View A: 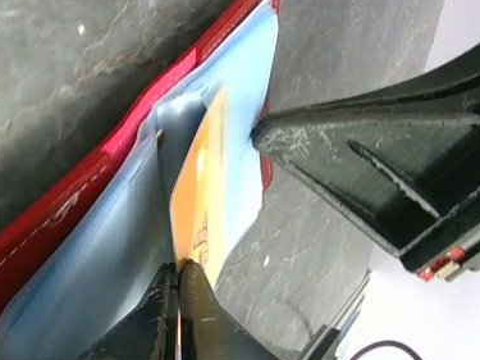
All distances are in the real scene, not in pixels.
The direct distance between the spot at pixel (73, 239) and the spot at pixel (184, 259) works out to 4.1 centimetres.
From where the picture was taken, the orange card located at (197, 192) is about 14.3 centimetres away.
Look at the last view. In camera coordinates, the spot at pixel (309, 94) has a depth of 27.6 centimetres.
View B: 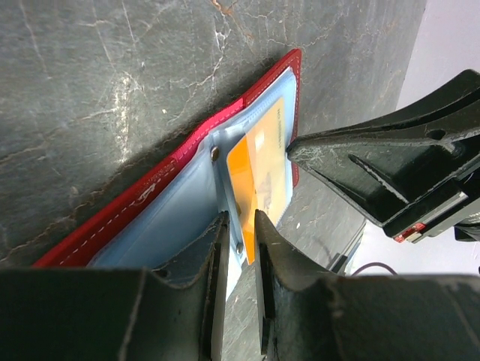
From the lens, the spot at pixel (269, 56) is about 15.1 centimetres away.
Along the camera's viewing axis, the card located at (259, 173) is 15.3 centimetres out.
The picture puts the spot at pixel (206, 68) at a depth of 11.5 centimetres.
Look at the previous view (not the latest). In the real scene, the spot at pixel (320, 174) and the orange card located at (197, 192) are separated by 7.5 centimetres, point to point.
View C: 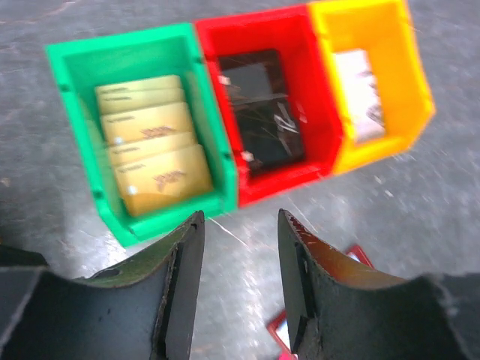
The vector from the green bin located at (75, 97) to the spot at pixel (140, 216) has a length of 12.3 centimetres.
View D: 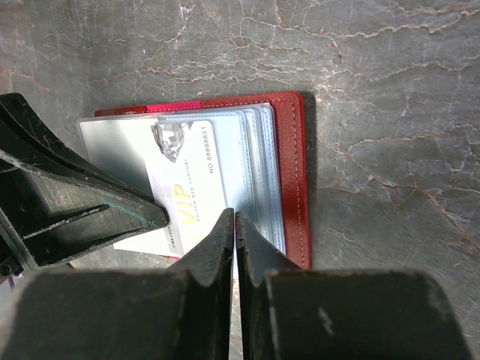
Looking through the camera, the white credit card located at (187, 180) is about 16.5 centimetres away.
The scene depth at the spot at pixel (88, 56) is 21.2 centimetres.
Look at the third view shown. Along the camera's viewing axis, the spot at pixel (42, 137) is 29.6 centimetres out.
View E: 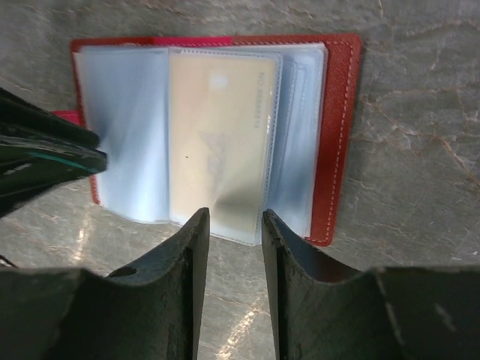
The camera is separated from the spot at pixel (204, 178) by 15.8 centimetres.
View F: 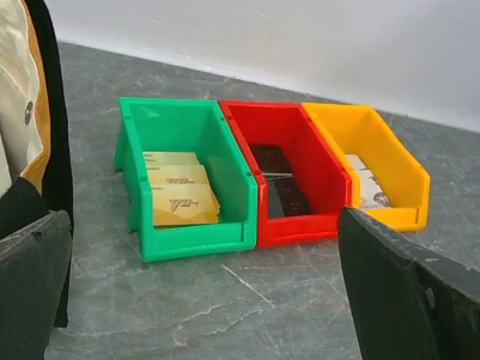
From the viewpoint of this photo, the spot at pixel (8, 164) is 34.8 centimetres away.
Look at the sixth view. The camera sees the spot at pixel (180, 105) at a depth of 53.4 centimetres.
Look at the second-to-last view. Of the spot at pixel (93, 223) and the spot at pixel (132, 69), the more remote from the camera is the spot at pixel (93, 223).
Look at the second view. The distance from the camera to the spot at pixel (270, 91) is 14.5 centimetres.
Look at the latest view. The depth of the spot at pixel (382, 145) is 64.3 centimetres.
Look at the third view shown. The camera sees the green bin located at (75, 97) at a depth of 23.3 centimetres.
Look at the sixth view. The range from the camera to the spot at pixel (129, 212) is 49.4 centimetres.
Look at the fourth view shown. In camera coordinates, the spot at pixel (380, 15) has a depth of 10.7 centimetres.
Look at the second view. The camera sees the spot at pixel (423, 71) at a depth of 60.4 centimetres.
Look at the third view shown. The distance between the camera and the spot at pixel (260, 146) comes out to 34.3 centimetres.
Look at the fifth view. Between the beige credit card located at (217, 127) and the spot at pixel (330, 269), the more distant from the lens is the beige credit card located at (217, 127).
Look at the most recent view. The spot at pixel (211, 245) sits 46.8 centimetres from the camera.
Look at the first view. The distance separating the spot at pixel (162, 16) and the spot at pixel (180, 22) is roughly 0.9 centimetres.
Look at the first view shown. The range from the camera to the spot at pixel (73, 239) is 10.8 centimetres.
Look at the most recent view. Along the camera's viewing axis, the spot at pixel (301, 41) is 76.1 centimetres out.
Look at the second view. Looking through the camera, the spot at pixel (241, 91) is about 13.9 centimetres away.
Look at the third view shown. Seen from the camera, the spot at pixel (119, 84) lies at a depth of 30.7 centimetres.
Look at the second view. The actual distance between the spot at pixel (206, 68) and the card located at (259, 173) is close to 5.9 centimetres.
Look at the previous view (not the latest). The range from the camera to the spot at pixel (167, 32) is 15.4 centimetres.
